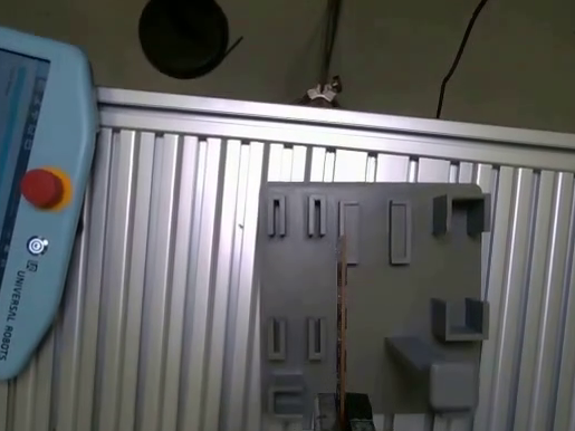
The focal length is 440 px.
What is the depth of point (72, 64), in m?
0.37
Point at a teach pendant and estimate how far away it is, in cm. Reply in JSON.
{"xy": [1, 200], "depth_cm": 37.4}
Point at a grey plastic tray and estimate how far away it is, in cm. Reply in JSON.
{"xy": [392, 312], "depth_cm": 41.0}
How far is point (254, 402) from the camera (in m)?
0.42
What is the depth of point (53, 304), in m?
0.38
